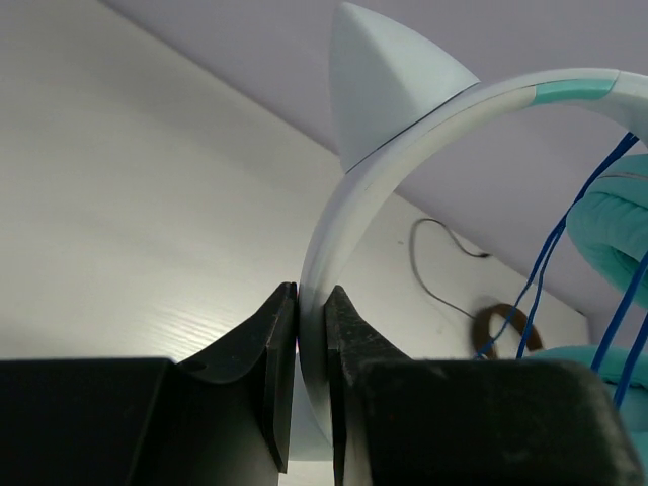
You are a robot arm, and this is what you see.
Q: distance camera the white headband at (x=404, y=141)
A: 11.2 centimeters
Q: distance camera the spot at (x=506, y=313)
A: 68.3 centimeters
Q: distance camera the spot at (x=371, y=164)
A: 11.6 centimeters
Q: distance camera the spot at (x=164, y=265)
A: 39.9 centimeters
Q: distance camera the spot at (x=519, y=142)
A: 51.3 centimeters
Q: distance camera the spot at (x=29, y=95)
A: 37.9 centimeters
